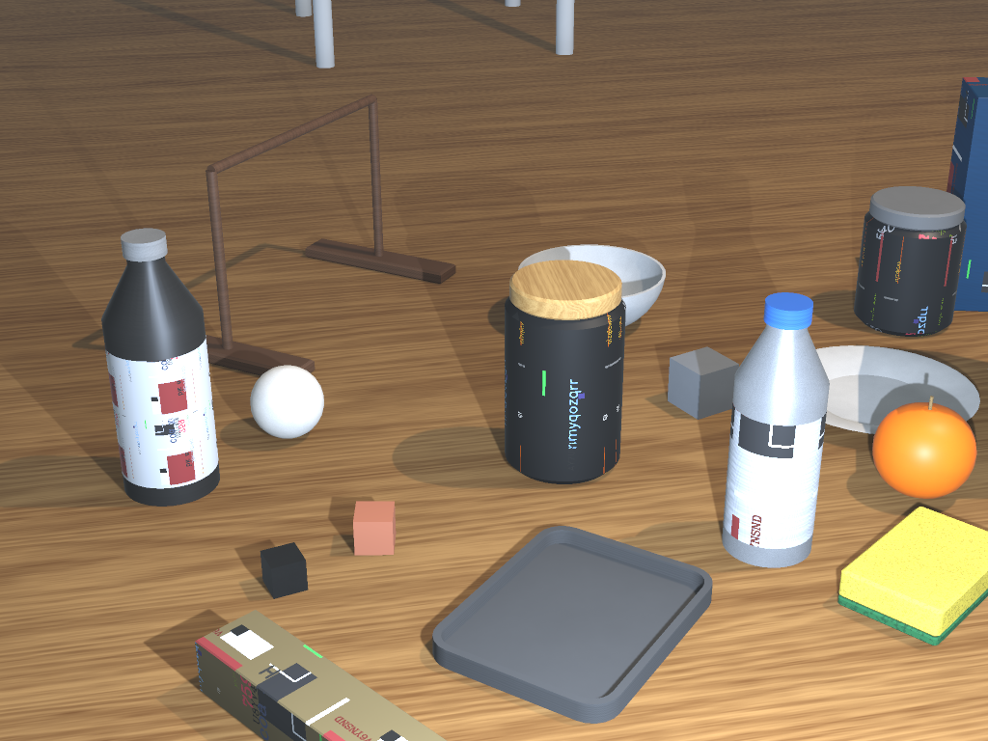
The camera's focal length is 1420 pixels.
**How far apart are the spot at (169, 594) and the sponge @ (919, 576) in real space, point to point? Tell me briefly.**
roughly 0.480 m

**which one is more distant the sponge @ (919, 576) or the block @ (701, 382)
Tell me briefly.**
The block is further away.

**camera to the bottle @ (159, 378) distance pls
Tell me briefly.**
It's roughly 0.976 m from the lens.

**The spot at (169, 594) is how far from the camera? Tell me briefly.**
Roughly 0.921 m.

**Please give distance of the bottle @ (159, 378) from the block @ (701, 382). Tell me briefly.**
About 0.421 m apart.

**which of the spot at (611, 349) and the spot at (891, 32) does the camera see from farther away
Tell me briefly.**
The spot at (891, 32) is further.

